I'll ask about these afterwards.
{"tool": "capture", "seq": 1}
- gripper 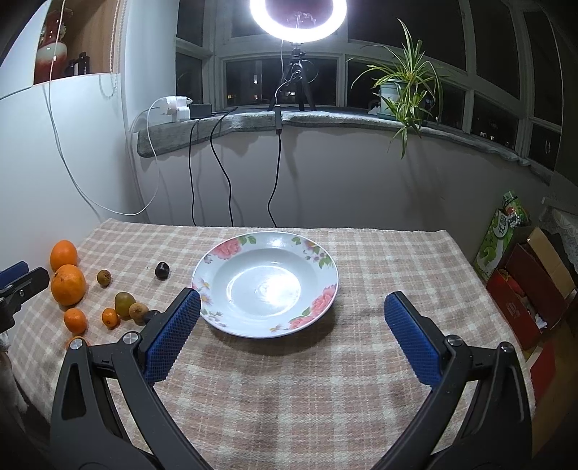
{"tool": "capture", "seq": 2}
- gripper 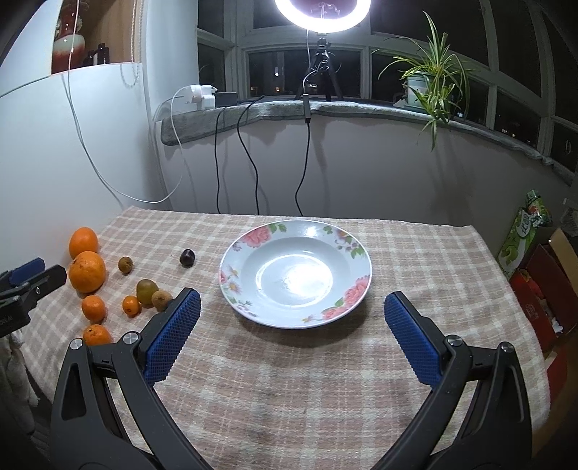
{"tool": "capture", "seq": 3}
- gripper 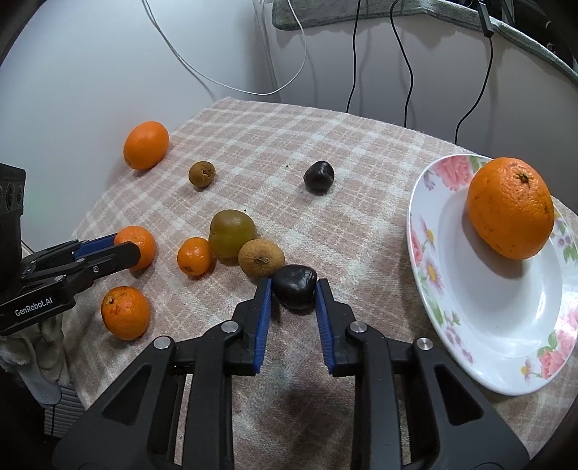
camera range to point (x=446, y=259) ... 111 mm
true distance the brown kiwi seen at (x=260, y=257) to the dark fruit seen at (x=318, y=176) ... 79 mm
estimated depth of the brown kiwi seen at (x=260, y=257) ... 123 mm
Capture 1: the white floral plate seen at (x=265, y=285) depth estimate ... 277 mm
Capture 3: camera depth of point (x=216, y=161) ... 231 mm
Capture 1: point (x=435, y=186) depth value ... 513 mm
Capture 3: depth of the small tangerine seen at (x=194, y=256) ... 132 mm
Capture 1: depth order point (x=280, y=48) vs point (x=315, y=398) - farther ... point (x=280, y=48)
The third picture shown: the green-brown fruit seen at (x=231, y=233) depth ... 135 mm
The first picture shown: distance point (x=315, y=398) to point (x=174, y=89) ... 981 mm
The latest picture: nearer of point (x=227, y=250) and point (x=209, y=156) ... point (x=227, y=250)
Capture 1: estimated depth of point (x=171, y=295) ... 262 mm
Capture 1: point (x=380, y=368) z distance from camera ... 176 mm
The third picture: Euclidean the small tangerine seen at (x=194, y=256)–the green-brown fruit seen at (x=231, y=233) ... 29 mm
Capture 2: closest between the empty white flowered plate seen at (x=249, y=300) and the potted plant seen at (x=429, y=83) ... the empty white flowered plate
